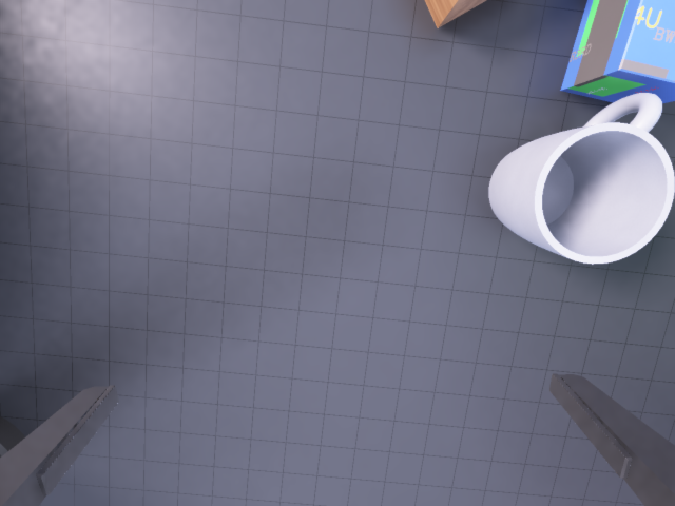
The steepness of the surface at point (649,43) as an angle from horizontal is 0 deg.
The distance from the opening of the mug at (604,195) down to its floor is 7.3 cm.
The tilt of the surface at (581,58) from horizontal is 90 deg.
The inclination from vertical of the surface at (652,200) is 0 deg.
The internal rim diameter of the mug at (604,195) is 6.4 cm.
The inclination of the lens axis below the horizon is 79 deg.
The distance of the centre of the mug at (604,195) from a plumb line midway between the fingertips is 14.2 cm.
